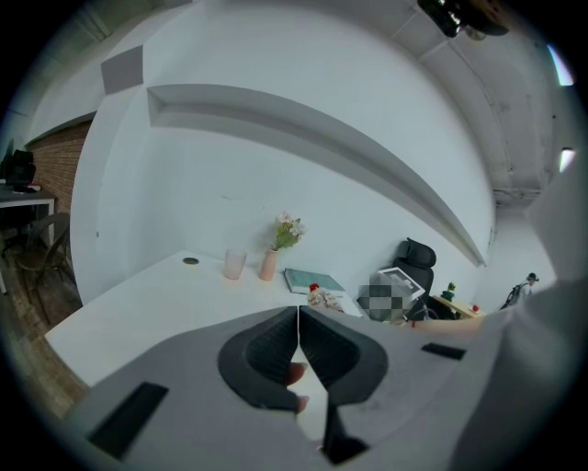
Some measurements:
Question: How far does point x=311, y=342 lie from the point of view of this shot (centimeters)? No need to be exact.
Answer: I'd estimate 9 cm.

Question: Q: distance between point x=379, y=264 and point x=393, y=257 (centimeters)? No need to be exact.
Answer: I get 13 cm.

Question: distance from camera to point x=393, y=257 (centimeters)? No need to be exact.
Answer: The camera is 81 cm from point x=393, y=257.

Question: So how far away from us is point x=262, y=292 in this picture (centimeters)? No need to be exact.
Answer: The depth is 46 cm.

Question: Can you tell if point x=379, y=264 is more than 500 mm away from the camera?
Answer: yes

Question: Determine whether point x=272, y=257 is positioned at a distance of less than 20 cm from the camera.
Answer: no

